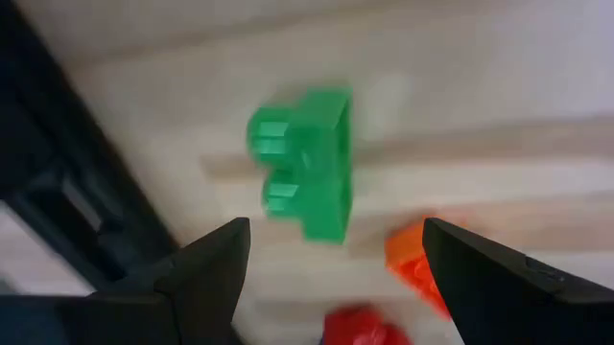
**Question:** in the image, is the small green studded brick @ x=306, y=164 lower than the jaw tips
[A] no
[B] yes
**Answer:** A

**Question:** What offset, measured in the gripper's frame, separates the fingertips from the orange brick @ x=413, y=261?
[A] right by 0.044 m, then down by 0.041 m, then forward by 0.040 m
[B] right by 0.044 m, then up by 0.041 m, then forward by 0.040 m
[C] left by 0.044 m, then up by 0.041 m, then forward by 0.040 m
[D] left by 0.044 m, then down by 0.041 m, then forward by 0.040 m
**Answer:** A

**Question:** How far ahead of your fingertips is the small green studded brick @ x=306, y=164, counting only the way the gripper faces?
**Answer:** 0.014 m

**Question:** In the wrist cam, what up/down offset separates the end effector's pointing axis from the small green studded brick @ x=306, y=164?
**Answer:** Up by 0.020 m

